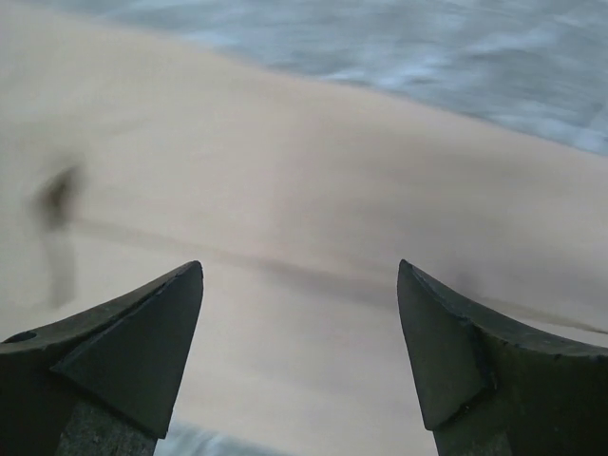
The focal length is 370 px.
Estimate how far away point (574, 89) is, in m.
0.20
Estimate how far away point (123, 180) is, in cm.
22.4
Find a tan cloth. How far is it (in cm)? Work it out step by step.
Position in the image: (290, 182)
Opposite edges: (234, 434), (325, 85)
Size in the image = √((325 - 234)² + (434 - 85)²) = 361 px
Real size ≈ 22.6 cm
Distance = focal length × real size / size in the image = 370 × 22.6 / 361 = 23.2 cm
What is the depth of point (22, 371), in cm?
5.8
